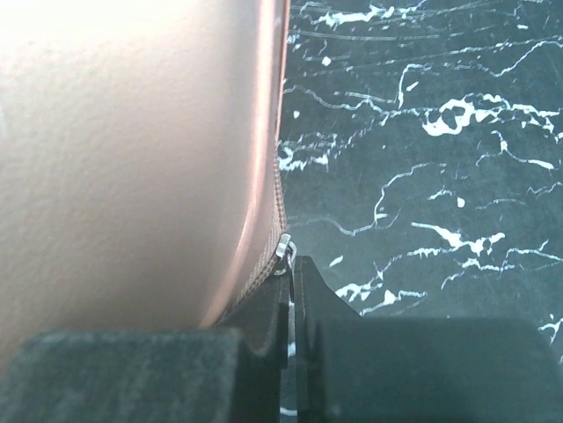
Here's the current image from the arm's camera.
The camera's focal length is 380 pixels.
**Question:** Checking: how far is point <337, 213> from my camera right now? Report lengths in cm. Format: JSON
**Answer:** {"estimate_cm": 24.4}

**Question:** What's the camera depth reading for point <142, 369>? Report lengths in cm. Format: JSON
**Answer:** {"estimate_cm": 3.2}

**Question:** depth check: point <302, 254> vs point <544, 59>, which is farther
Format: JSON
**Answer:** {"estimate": "point <544, 59>"}

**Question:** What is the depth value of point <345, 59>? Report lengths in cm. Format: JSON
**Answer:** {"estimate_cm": 27.4}

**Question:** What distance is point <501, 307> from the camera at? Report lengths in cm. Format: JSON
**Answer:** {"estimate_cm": 23.4}

